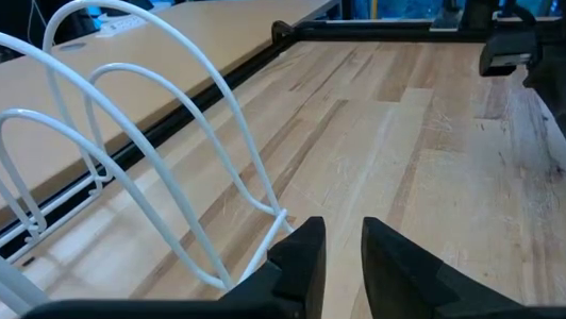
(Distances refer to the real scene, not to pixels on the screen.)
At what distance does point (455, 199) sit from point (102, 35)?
1314mm

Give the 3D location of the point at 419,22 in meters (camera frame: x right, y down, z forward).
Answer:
(0.296, -0.295, 0.735)

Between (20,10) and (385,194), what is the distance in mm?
3374

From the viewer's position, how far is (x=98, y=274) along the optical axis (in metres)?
0.288

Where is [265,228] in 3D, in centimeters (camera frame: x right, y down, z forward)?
(-1.5, 6.1, 30.3)

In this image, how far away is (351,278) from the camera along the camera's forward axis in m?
0.246

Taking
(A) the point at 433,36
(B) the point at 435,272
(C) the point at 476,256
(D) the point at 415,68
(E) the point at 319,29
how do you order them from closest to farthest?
(B) the point at 435,272
(C) the point at 476,256
(D) the point at 415,68
(A) the point at 433,36
(E) the point at 319,29

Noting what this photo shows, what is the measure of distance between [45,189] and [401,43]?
0.643m

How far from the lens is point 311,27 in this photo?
0.841 meters

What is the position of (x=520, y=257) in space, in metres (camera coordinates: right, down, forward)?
(0.174, 0.072, 0.237)

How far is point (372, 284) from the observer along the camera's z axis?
8.7cm

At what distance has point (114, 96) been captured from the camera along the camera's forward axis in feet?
2.119

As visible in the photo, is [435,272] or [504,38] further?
[504,38]

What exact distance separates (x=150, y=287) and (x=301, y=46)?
618 millimetres

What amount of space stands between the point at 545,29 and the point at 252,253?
1.009 feet

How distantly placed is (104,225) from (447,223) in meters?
0.314

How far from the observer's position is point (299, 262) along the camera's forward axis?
0.236ft

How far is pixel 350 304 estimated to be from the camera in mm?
228

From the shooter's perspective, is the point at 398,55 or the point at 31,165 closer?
the point at 31,165

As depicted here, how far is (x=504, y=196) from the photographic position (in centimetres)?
28.9

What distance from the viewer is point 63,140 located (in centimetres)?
51.4

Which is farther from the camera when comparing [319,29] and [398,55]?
[319,29]

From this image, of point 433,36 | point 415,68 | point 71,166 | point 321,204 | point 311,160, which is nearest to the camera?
point 321,204
